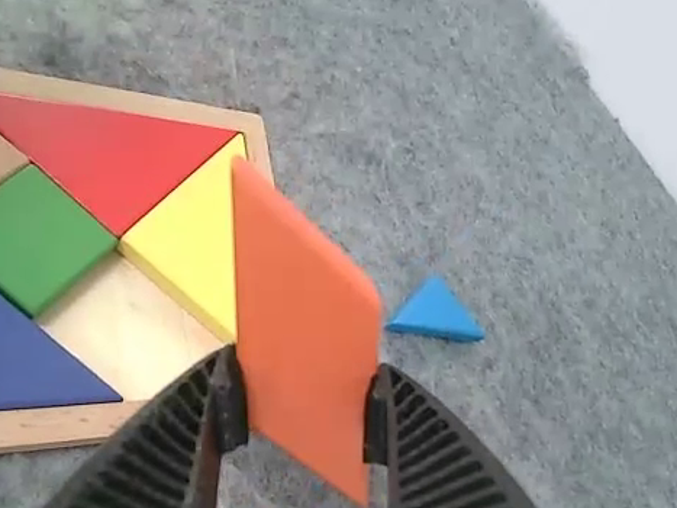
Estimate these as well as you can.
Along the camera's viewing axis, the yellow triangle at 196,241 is 23.2 centimeters out.
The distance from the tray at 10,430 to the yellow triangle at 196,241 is 8.4 centimeters.
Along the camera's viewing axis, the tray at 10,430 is 17.9 centimeters out.
